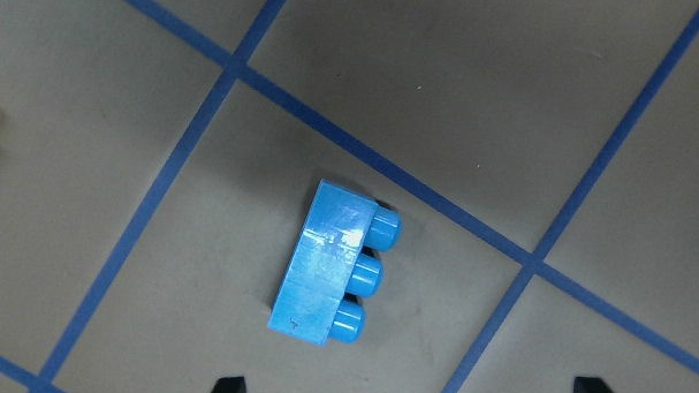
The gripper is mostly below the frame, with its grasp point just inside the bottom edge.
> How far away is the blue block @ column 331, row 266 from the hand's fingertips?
approx 16.6 centimeters
